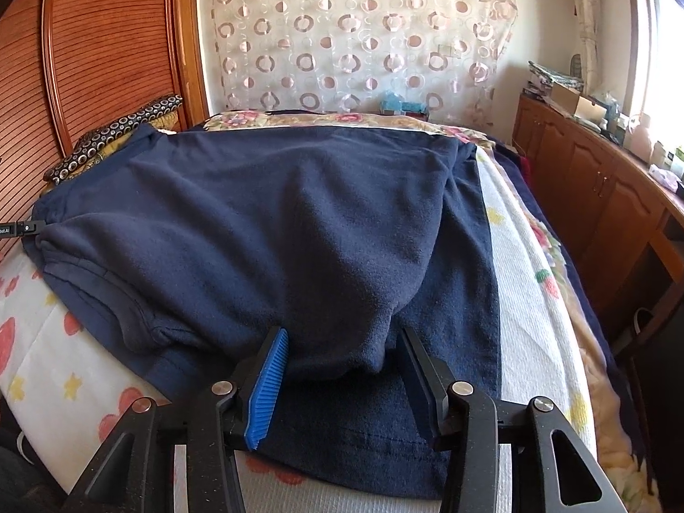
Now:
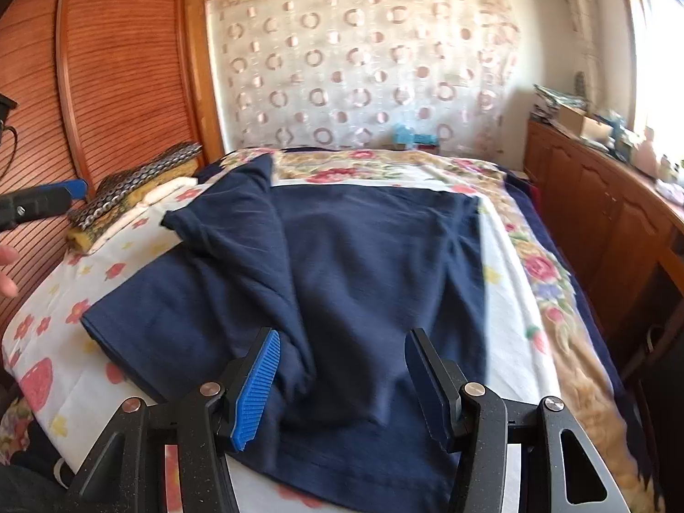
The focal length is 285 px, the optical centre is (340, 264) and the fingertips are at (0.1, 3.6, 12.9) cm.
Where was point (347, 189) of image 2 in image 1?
[335, 130]
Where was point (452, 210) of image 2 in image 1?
[448, 151]
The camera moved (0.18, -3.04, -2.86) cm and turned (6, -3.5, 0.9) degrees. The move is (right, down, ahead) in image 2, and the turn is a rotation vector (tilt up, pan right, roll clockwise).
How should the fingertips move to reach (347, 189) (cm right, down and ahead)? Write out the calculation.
In image 1: (335, 130)
Lens distortion: too large to triangulate
Depth ≈ 35.0 cm
Right of the camera ≈ 0.9 cm
Down from the camera ≈ -9.4 cm
From the fingertips = (right, down, depth) - fingertips = (0.9, -9.4, 35.0) - (0.1, 3.6, 12.9) = (0.8, -13.0, 22.1) cm
Between the fingers? no
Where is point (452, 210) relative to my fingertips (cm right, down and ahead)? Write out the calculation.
In image 1: (448, 151)
Lens distortion: too large to triangulate
Depth ≈ 29.0 cm
Right of the camera ≈ 12.2 cm
Down from the camera ≈ -5.9 cm
From the fingertips = (right, down, depth) - fingertips = (12.2, -5.9, 29.0) - (0.1, 3.6, 12.9) = (12.1, -9.5, 16.1) cm
Between the fingers? no
